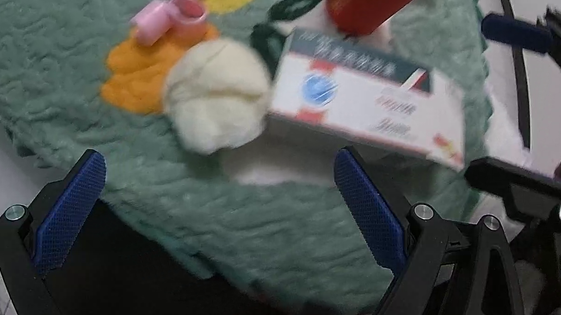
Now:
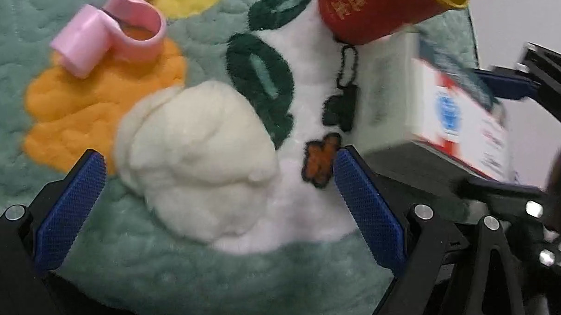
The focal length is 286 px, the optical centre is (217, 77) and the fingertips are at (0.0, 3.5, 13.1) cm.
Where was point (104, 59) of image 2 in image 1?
[166, 34]
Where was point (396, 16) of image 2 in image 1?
[373, 4]
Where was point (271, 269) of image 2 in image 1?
[272, 201]
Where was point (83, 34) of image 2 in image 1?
[153, 15]
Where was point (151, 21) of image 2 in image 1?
[199, 11]
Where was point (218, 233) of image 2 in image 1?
[220, 143]
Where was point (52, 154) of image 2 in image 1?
[120, 96]
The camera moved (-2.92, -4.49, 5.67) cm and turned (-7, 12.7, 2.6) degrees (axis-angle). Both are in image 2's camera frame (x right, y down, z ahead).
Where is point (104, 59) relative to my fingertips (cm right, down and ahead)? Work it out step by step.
Match in image 1: (166, 34)
Lens distortion: small
Without the rotation = (166, 34) rotated by (7, -12.7, -2.6) degrees = (91, -3)
Parallax in y = -3 − 59 = -62 px
Pixels from centre = -3 − 77 = -80 px
Depth = (focal length × move down − pixels from centre × move ahead) / parallax = (286 × (-4.49) − (-80) × 5.67) / (-62) = (-1284.14 − (-453.6)) / (-62) = -830.54 / (-62) = 13.4 cm
Right of the camera ≈ -5.6 cm
Down from the camera ≈ -0.9 cm
Offset = (right, down, depth) − fingertips = (-5.6, -0.9, 13.4) − (0.0, 3.5, 13.1) = (-5.6, -4.4, 0.3) cm
Would the fingertips close on that exact spot? no
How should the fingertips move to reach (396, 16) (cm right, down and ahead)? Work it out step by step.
Match in image 1: (373, 4)
Lens distortion: large, but it mostly cancels out here
Without the rotation = (373, 4) rotated by (7, -12.7, -2.6) degrees = (299, -32)
Parallax in x = 299 − 396 = -97 px
Pixels from centre = 299 − 217 = 82 px
Depth = (focal length × move right − pixels from centre × move ahead) / parallax = (286 × (-2.92) − 82 × 5.67) / (-97) = (-835.12 − 464.94) / (-97) = -1300.06 / (-97) = 13.4 cm
Right of the camera ≈ 9.9 cm
Down from the camera ≈ -3.4 cm
Offset = (right, down, depth) − fingertips = (9.9, -3.4, 13.4) − (0.0, 3.5, 13.1) = (9.9, -6.9, 0.3) cm
Would the fingertips close on that exact spot? no
